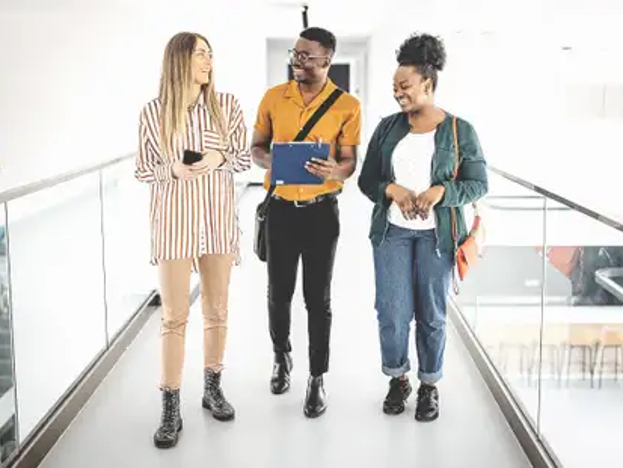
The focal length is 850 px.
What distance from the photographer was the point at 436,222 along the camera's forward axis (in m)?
2.77

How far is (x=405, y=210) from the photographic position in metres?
2.69

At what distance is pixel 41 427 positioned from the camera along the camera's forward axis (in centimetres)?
280

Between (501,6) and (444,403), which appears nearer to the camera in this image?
(444,403)

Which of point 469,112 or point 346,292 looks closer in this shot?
point 346,292

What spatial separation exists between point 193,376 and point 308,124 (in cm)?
126

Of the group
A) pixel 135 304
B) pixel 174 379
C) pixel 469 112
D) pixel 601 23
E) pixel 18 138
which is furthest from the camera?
pixel 469 112

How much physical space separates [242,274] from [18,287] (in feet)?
4.89

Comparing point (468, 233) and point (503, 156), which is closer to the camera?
point (468, 233)

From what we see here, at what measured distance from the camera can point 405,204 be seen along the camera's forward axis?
2678mm

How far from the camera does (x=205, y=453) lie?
2711mm

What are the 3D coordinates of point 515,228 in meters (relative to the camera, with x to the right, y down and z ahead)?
(3.53, -0.09, 14.59)

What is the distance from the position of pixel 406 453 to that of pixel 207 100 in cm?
130

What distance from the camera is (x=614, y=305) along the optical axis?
53.1ft

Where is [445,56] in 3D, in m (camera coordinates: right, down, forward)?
(0.44, -0.58, 2.75)

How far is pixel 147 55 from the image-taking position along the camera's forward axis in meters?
7.21

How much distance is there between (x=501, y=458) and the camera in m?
2.72

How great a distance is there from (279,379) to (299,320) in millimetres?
1133

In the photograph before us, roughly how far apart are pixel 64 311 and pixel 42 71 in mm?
2029

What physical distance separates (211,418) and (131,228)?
307 cm

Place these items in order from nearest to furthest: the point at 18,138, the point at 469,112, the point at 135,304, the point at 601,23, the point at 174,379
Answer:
1. the point at 174,379
2. the point at 135,304
3. the point at 18,138
4. the point at 601,23
5. the point at 469,112

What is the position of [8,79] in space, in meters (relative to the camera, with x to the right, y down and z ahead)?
(-2.37, -1.21, 6.67)

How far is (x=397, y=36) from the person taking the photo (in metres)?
11.2
